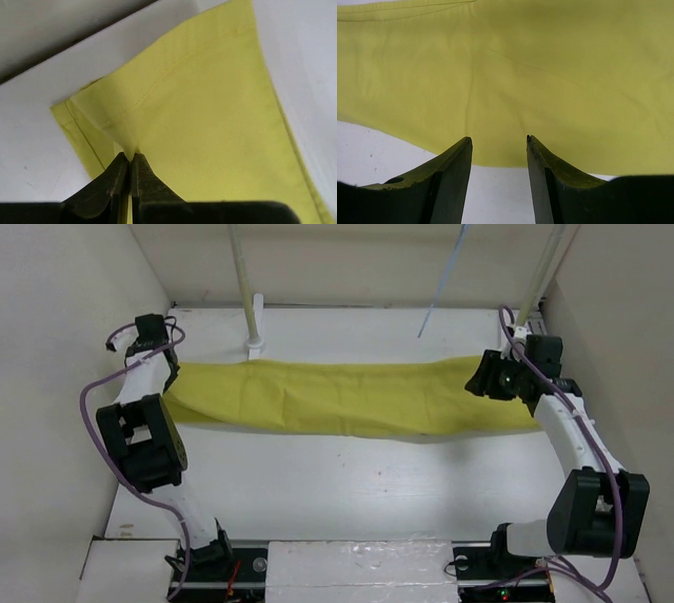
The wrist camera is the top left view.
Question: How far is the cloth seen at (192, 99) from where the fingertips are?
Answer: That's about 9.9 centimetres.

